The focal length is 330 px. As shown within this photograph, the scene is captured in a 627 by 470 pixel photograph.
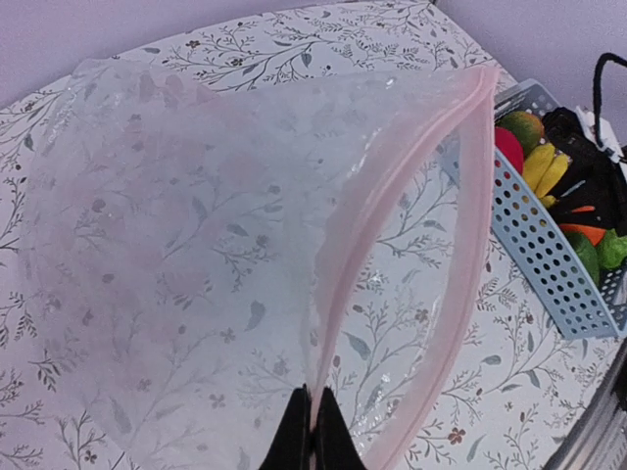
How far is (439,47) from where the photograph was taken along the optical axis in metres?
0.475

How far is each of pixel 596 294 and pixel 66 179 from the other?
21.45 inches

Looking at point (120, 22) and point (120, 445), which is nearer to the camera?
point (120, 445)

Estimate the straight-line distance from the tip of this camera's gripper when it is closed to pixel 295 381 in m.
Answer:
0.172

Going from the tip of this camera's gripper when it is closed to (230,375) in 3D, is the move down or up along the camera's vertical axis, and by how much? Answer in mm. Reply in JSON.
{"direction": "down", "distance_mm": 63}

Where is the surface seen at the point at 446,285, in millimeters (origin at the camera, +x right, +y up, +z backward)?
(133, -53, -307)

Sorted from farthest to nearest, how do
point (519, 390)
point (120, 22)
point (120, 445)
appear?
point (120, 22) > point (519, 390) > point (120, 445)

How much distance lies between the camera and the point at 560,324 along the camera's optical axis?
301mm

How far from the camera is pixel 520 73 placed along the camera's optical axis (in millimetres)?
514

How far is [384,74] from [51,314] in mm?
474

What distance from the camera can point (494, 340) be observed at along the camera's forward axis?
29.2cm

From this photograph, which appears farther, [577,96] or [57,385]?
[577,96]

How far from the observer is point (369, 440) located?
23.9cm

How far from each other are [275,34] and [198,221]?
29.8 centimetres

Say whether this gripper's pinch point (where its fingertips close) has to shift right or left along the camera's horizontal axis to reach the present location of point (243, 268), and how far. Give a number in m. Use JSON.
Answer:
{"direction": "left", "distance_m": 0.058}

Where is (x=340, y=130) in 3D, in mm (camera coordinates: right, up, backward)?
(33, 112, -358)

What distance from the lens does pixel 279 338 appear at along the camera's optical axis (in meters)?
0.263

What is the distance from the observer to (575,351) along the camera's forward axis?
0.302 metres

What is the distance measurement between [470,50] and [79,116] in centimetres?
61.9

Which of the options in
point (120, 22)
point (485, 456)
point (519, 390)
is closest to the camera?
point (485, 456)

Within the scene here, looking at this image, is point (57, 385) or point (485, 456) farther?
point (485, 456)

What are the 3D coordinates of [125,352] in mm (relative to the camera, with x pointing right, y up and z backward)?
(-153, -100, -235)

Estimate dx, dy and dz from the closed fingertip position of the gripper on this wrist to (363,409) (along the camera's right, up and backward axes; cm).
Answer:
(4.4, -9.8, -15.7)

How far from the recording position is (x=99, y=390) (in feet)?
0.710

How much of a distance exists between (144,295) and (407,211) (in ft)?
0.858

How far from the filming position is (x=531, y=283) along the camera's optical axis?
0.320 m

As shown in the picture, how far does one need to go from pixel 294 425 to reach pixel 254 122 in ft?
1.055
